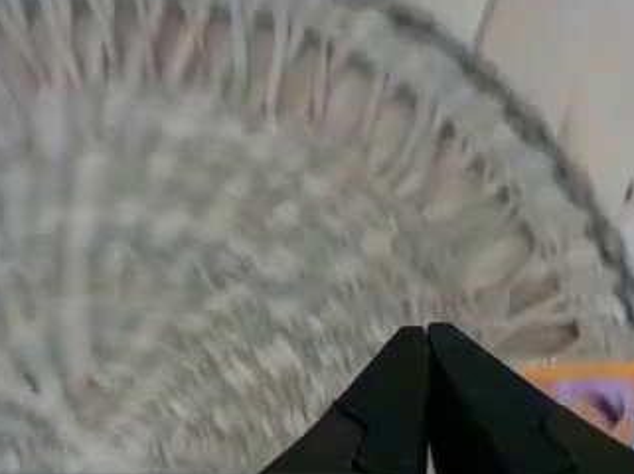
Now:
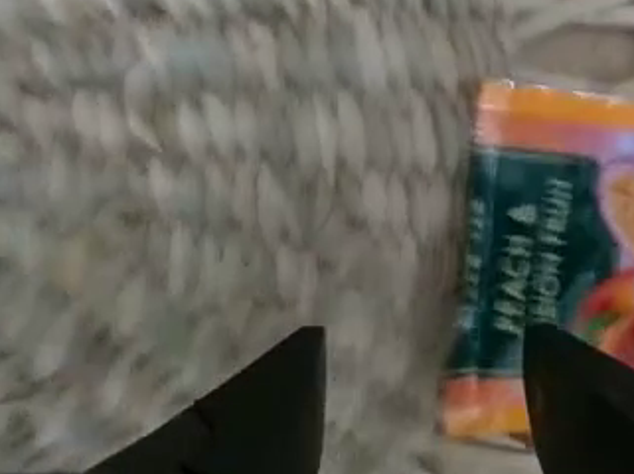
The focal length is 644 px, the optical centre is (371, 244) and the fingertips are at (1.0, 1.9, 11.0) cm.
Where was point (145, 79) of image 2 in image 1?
[315, 397]
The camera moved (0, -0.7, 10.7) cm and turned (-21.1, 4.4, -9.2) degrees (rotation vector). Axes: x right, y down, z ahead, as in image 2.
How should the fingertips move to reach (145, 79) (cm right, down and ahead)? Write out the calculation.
In image 1: (315, 397)
Lens distortion: small
With the camera's turn undone = (315, 397) rotated by (21.1, -4.4, 9.2) degrees = (261, 143)
Disparity in x = 261 - 145 = 116 px
Pixels from centre = 261 - 371 = -110 px
Depth = (focal length * move right - pixels from centre * move ahead) / disparity = (644 * 0 - (-110) * 10.7) / 116 = (0 - (-1177)) / 116 = 1177 / 116 = 10.1 cm
Right of the camera = (x - centre x) * depth / focal length = (145 - 371) * 10.1 / 644 = -3.5 cm
Down from the camera = (y - centre y) * depth / focal length = (79 - 244) * 10.1 / 644 = -2.6 cm
Offset = (right, down, depth) - fingertips = (-3.5, -2.6, 10.1) - (1.0, 1.9, 11.0) = (-4.5, -4.5, -0.9) cm
Would the fingertips close on that exact spot? no
